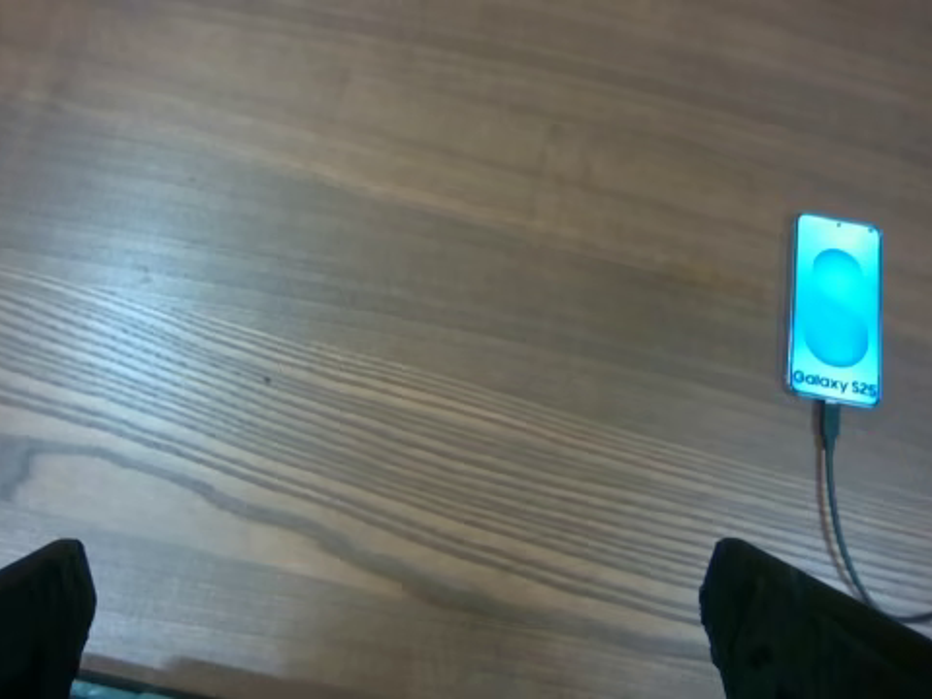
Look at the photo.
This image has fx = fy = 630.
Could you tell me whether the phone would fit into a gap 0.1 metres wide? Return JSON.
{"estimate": true}
